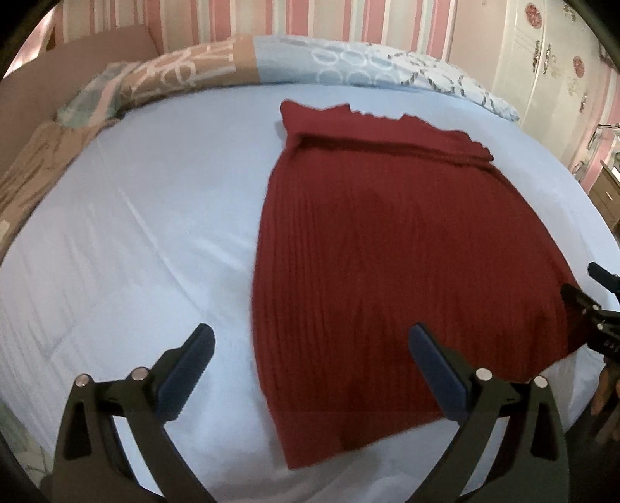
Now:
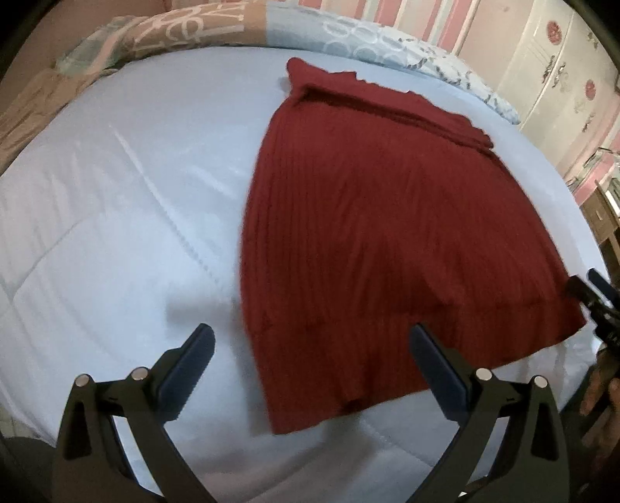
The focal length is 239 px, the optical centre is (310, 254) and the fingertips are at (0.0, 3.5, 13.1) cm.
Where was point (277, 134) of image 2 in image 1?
[277, 193]
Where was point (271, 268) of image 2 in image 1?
[280, 336]
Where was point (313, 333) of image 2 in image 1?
[320, 389]
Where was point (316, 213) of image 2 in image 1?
[317, 276]
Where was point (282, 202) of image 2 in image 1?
[285, 270]
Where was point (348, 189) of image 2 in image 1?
[348, 244]
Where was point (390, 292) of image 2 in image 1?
[390, 344]
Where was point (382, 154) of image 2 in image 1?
[380, 197]
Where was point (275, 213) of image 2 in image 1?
[279, 283]
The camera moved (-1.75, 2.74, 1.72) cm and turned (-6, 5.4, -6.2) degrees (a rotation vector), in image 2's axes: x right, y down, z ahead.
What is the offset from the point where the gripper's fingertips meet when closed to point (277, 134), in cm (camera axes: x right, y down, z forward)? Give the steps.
In image 1: (277, 193)
Lens distortion: too large to triangulate
Depth ≈ 21.8 cm
Right of the camera ≈ -3.3 cm
Down from the camera ≈ -12.1 cm
Offset = (right, down, depth) − fingertips = (-3.3, -12.1, 21.8) − (0.0, 3.5, 13.1) = (-3.3, -15.6, 8.7) cm
Between the fingers? no
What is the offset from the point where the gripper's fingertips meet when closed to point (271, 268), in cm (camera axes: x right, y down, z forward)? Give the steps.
In image 1: (280, 336)
Lens distortion: too large to triangulate
Depth ≈ 14.3 cm
Right of the camera = (x − centre x) × depth / focal length = (271 − 310) × 14.3 / 239 = -2.3 cm
Down from the camera = (y − centre y) × depth / focal length = (268 − 254) × 14.3 / 239 = 0.8 cm
Offset = (right, down, depth) − fingertips = (-2.3, 0.8, 14.3) − (0.0, 3.5, 13.1) = (-2.3, -2.7, 1.2) cm
Between the fingers? no
